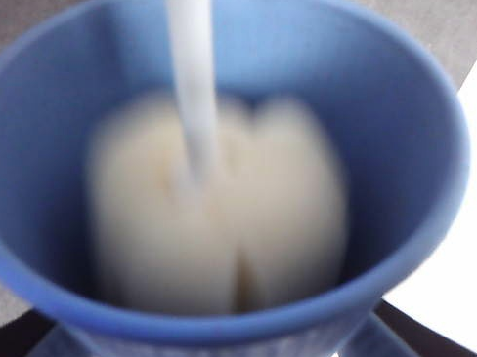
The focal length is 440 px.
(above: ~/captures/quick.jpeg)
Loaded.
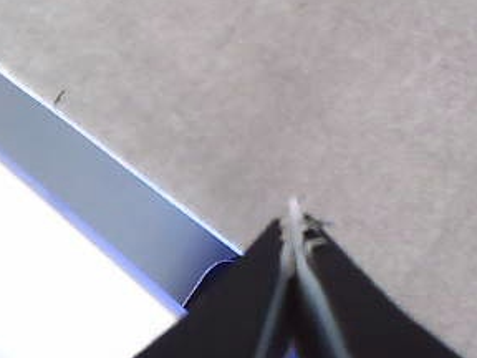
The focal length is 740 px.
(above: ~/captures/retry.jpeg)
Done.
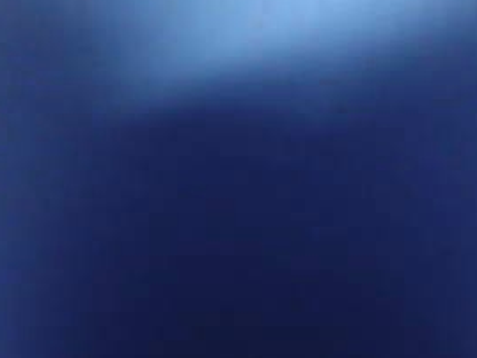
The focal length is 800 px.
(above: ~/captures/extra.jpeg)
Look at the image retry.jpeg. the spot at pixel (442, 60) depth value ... 13.4 inches
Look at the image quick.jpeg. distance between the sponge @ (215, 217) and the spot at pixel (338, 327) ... 2.0 inches
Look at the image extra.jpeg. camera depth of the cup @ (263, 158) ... 4.7 inches
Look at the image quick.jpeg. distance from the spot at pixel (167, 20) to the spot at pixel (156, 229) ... 1.9 inches
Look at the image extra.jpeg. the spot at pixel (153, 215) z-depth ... 4.7 inches
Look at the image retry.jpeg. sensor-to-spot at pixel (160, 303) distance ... 14.7 inches
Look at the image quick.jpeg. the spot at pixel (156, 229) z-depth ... 4.1 inches
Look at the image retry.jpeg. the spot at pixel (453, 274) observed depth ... 12.7 inches
